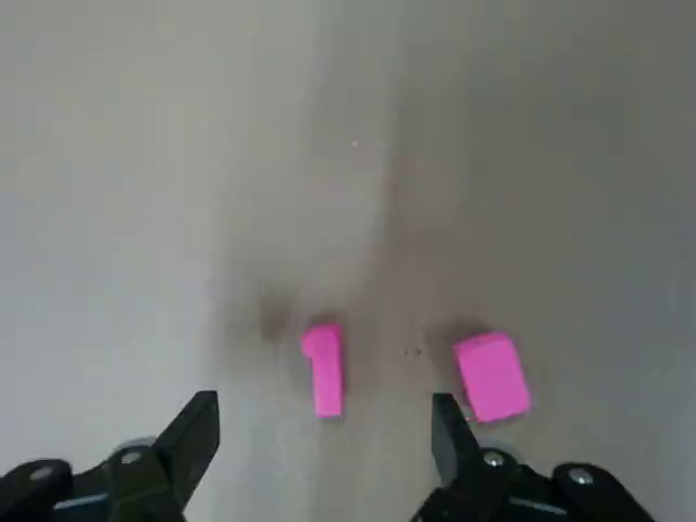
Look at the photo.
Suppose you drive the end effector forward by 0.03m. Would you still come up short of the pink block at (486, 358)? (Y/N)

N

You're trying to reach the pink block at (486, 358). Move left or right?

Measured against the claw, the pink block at (486, 358) lies right.

In the gripper's camera frame: up or down to point at the pink block at (486, 358)?

The gripper, to aim squarely at the pink block at (486, 358), must move in the image up.

